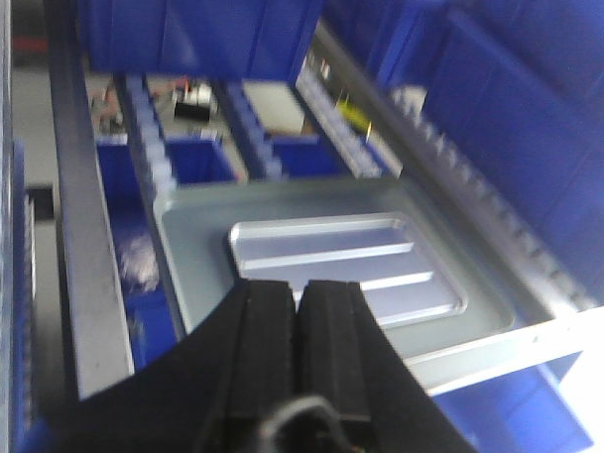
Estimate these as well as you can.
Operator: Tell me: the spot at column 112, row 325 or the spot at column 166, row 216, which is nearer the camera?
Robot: The spot at column 112, row 325
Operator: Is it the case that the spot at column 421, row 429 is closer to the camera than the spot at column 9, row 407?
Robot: Yes
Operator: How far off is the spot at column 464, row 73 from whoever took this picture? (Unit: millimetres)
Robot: About 731 mm
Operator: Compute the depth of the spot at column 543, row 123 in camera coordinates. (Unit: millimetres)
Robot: About 631 mm
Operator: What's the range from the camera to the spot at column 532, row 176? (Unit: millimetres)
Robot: About 660 mm
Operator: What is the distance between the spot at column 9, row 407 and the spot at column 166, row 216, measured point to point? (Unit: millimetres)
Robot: About 205 mm
